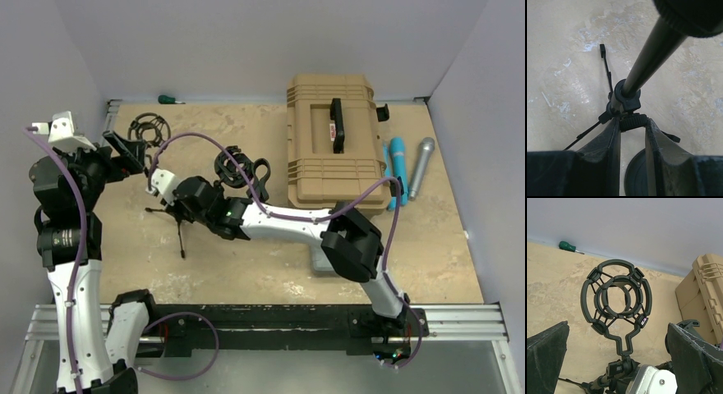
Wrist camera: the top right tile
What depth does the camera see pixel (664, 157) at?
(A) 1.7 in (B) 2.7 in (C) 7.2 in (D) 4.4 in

B

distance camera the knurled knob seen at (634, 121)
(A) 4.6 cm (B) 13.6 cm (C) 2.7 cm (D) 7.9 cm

B

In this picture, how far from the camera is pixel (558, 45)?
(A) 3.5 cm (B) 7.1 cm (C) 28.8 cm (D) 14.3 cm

C

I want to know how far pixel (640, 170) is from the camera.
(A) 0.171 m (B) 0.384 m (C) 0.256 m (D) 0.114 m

C

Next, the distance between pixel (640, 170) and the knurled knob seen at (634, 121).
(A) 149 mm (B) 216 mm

A

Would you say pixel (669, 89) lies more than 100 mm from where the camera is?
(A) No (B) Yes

B

